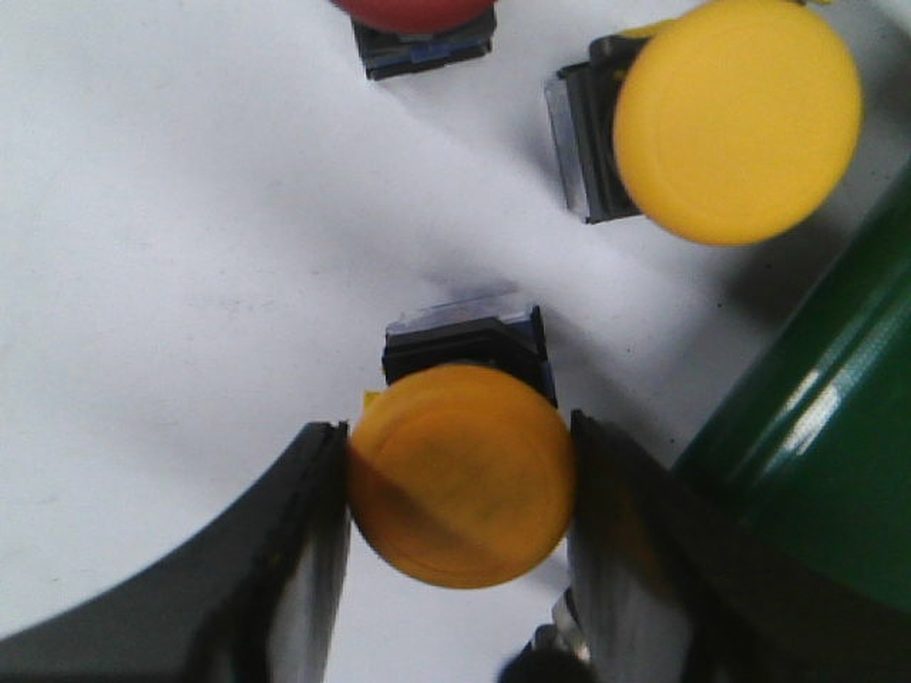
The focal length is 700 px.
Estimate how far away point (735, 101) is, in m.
0.109
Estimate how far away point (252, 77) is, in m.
0.176
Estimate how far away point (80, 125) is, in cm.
17.6
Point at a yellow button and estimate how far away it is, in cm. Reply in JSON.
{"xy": [742, 110], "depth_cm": 10.9}
